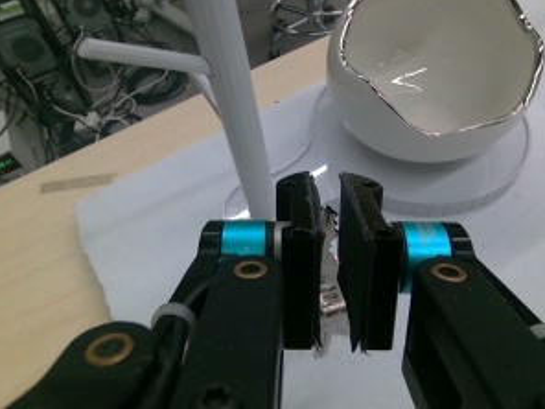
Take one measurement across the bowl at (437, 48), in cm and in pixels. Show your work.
Physical size ≈ 12.6 cm
Opposite edges: (336, 29), (528, 104)
Apparent size = √((528 − 336)² + (104 − 29)²) = 206 px
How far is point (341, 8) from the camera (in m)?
1.54
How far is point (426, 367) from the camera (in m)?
0.07
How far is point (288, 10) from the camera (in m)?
1.50
